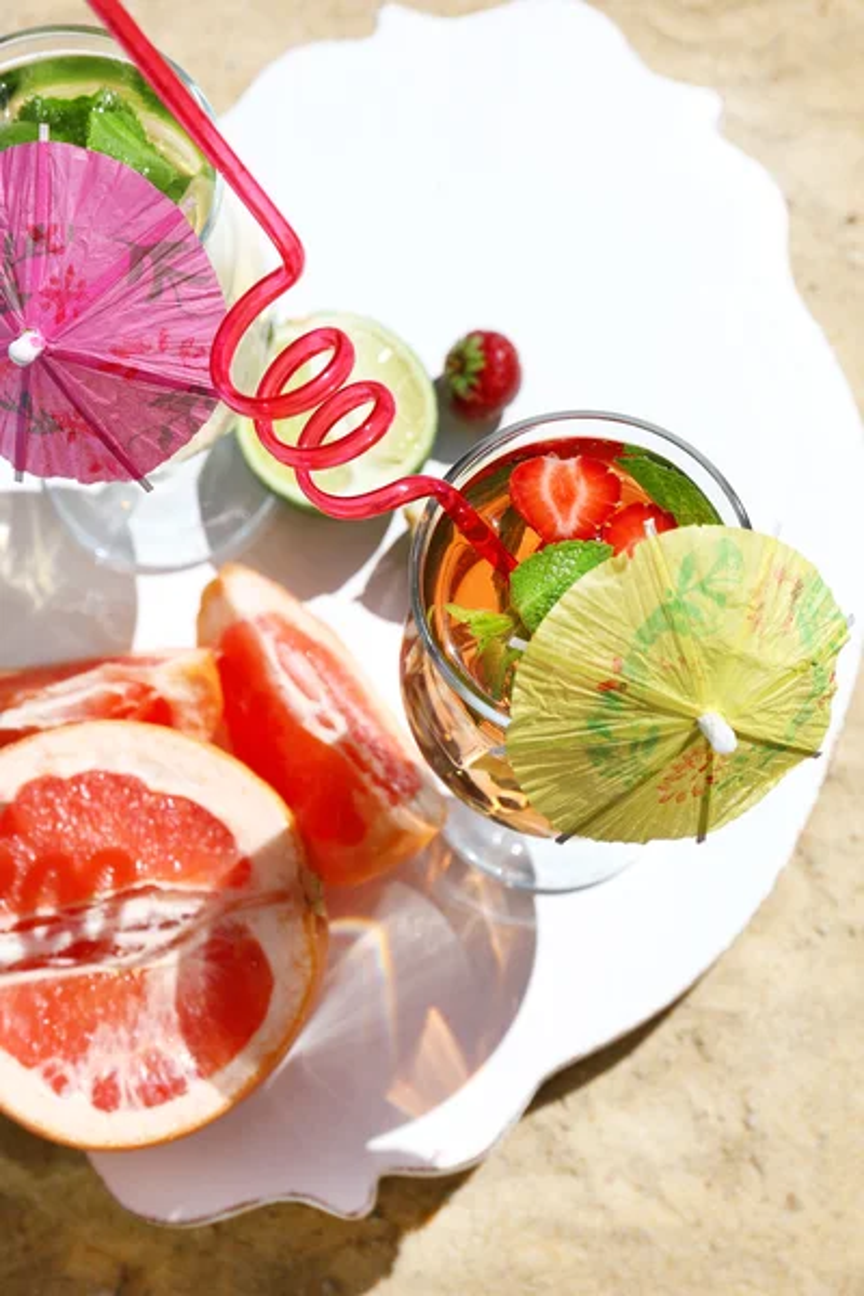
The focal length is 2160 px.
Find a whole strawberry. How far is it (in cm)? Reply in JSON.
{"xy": [482, 374], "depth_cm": 58.8}
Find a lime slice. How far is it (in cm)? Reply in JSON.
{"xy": [389, 448], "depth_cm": 59.2}
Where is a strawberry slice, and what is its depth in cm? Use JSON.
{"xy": [564, 495], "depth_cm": 49.5}
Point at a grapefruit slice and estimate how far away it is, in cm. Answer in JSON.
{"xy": [316, 731], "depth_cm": 57.1}
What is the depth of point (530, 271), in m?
0.61
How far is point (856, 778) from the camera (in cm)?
67.7
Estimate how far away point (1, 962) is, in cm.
56.0
